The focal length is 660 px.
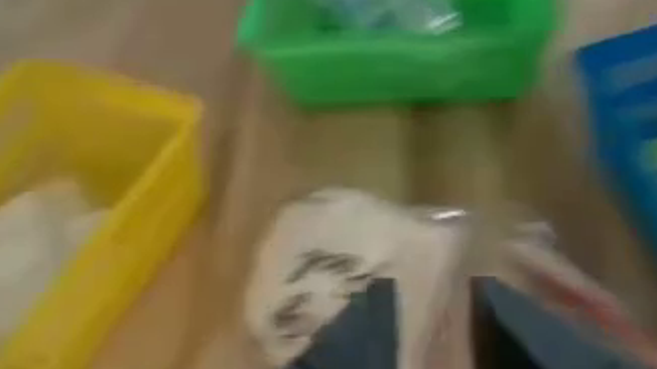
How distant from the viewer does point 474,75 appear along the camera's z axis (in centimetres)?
32.3

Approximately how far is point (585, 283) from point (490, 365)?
0.200 metres

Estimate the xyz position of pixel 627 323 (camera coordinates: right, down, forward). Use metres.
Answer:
(0.120, 0.056, 0.254)

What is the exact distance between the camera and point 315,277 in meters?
0.266

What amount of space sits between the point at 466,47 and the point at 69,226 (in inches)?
7.71

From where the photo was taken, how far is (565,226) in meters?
0.286

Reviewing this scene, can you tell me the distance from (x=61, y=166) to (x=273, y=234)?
0.138 m

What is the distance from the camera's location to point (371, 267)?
0.262 meters

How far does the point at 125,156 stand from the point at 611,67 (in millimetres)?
238

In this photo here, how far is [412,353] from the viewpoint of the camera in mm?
251

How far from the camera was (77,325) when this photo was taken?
0.271m

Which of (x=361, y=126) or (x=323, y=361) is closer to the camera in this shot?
(x=323, y=361)

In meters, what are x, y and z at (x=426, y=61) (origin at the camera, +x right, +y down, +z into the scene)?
(0.047, -0.059, 0.313)

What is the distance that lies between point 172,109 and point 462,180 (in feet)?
0.453

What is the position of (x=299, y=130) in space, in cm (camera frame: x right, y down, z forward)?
(-1.5, -2.9, 35.2)

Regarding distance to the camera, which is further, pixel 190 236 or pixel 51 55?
pixel 51 55

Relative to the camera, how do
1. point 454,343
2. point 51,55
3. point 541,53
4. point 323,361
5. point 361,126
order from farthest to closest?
point 51,55 → point 361,126 → point 541,53 → point 454,343 → point 323,361

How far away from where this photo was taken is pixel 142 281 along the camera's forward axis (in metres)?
0.302

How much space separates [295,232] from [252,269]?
0.080 feet

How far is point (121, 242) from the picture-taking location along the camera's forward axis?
0.278m

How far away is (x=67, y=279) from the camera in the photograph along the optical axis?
10.06 inches

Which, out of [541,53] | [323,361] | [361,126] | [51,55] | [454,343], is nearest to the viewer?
[323,361]
